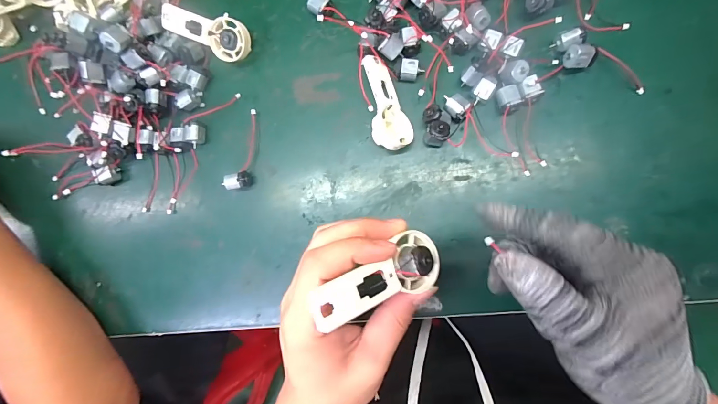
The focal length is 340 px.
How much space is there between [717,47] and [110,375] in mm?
636

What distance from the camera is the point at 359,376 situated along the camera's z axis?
0.728ft

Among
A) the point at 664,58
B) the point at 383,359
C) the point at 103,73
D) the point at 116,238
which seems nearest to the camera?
the point at 383,359

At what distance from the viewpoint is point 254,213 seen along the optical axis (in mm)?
361

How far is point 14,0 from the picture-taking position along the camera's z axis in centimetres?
38.6

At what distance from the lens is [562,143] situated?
319mm

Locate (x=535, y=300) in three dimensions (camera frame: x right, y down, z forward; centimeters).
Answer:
(9.7, 5.4, 18.8)

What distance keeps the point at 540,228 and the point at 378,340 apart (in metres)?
0.123

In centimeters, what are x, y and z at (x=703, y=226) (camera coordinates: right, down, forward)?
(30.1, 2.1, 29.8)

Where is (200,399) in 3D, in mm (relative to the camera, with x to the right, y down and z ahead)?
(-259, 323, 558)

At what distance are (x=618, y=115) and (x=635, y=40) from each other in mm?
67

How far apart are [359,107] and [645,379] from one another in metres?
0.292

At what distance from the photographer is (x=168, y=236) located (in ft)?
1.222

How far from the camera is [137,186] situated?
1.259 feet

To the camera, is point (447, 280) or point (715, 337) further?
point (715, 337)

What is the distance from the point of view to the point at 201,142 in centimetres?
36.7

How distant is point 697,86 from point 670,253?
146 mm

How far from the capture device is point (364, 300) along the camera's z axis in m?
0.198

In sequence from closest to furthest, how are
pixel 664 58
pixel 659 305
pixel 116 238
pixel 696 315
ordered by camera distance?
pixel 659 305
pixel 664 58
pixel 116 238
pixel 696 315

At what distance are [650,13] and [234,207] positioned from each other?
16.92 inches

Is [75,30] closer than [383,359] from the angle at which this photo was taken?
No

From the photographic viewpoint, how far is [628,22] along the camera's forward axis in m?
0.305

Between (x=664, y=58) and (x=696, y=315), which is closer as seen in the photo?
(x=664, y=58)
